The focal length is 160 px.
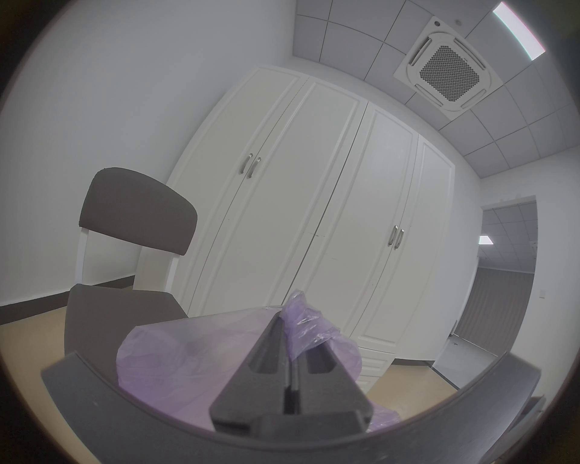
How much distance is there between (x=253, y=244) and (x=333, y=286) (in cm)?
41.1

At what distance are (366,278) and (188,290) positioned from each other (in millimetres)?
867

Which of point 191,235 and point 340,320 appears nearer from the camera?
point 191,235

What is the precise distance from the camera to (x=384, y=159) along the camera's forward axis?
0.714 metres

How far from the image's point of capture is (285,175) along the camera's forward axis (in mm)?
690

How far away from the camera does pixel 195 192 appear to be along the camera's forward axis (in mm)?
672

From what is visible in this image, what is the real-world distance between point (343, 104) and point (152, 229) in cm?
109.5

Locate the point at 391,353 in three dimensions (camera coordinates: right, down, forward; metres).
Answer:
(0.604, 0.716, 0.680)

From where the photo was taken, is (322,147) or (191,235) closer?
(191,235)

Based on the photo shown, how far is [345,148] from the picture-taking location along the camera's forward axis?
0.706 m

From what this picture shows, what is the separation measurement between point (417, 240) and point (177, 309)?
1.134 m

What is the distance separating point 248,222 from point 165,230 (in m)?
0.338

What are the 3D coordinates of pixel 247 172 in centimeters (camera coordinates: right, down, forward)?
(-19.3, -27.5, 68.1)

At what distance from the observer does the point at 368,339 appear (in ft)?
2.238

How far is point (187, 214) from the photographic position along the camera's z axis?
0.499 m

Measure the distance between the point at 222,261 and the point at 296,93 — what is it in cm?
98.6

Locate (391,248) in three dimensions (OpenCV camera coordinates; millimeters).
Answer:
(510, 77, 701)

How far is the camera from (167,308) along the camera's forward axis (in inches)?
15.80

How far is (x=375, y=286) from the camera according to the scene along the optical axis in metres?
0.693

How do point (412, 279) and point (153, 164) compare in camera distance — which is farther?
point (412, 279)

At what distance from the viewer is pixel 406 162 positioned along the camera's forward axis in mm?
720
